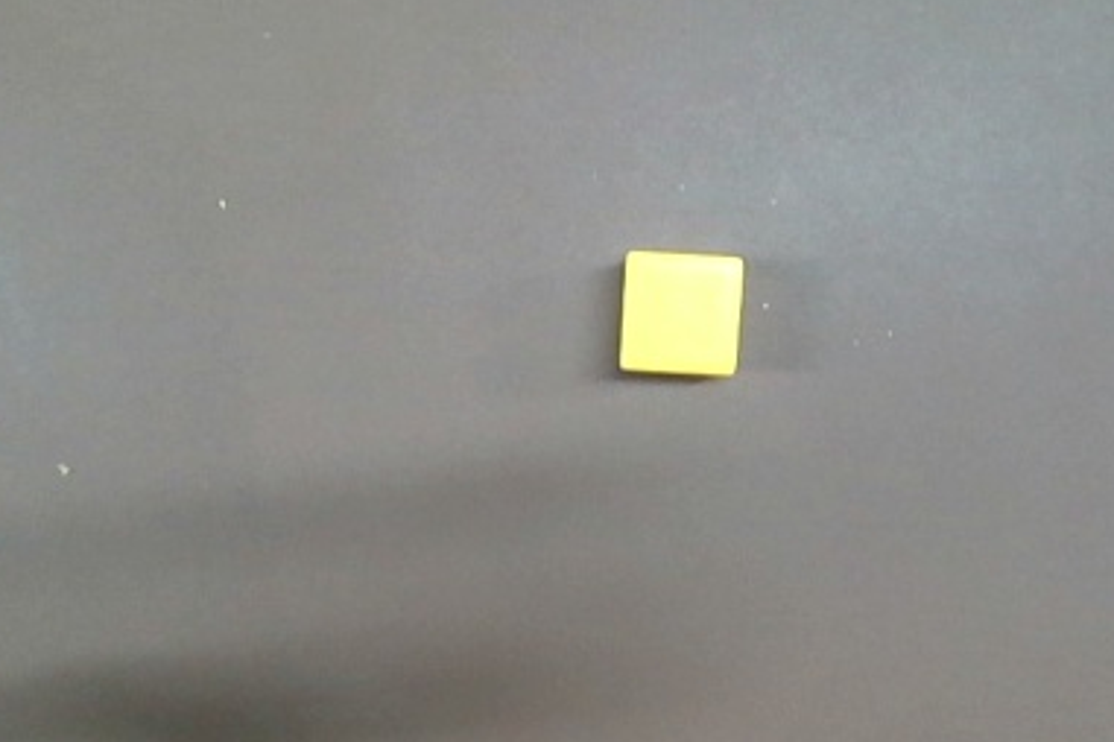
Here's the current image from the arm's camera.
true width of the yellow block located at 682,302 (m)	0.051
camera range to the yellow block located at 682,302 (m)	0.498
